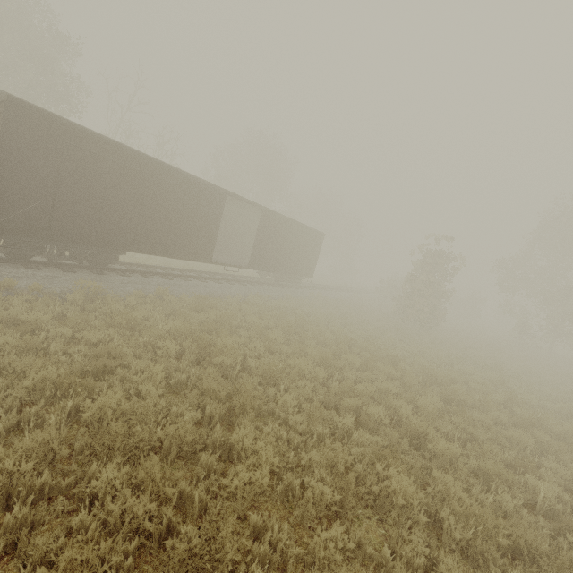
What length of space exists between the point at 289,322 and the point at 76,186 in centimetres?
888

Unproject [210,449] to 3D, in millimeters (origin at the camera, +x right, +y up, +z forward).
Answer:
(-1154, -2493, 4371)

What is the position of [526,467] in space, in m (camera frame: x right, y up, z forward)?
(5.44, -4.10, 6.48)

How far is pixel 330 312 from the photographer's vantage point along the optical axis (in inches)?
698

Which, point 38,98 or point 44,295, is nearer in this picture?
point 44,295

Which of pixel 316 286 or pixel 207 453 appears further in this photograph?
pixel 316 286

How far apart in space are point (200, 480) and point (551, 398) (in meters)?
14.8

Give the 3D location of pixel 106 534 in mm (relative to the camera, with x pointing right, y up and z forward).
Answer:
(-1967, -2722, 3139)

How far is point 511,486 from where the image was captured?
5.32 m

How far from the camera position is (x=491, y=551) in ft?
12.9

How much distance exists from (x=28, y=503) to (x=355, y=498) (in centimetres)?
400

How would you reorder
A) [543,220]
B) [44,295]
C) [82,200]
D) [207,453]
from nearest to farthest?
[207,453] → [44,295] → [82,200] → [543,220]

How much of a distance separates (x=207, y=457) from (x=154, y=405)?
1.58 m

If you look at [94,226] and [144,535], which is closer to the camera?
[144,535]

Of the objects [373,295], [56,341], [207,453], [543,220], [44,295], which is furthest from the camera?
[373,295]

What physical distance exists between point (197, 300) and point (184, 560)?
383 inches

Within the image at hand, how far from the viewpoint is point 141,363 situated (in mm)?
6363

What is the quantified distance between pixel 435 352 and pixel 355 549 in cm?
1198

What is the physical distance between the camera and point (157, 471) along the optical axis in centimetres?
328

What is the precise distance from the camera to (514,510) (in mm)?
4812

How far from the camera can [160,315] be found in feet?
30.3

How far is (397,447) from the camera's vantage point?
6078mm

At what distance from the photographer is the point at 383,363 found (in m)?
10.5
